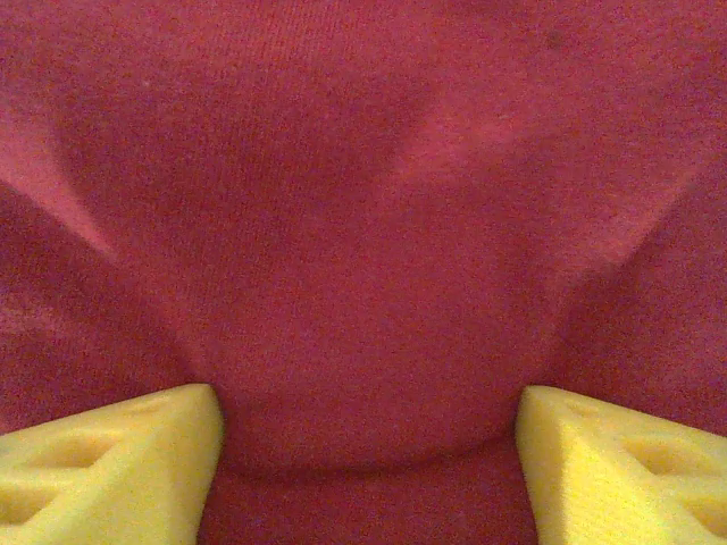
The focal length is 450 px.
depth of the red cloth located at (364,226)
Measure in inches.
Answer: 3.4 inches
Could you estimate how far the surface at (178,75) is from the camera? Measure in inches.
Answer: 3.1 inches
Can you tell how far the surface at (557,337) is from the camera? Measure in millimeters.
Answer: 92 millimeters
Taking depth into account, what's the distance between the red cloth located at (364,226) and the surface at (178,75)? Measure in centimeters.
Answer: 4.3 centimeters
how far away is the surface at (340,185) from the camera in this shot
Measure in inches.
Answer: 3.4 inches
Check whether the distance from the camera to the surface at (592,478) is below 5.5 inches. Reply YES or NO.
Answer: YES
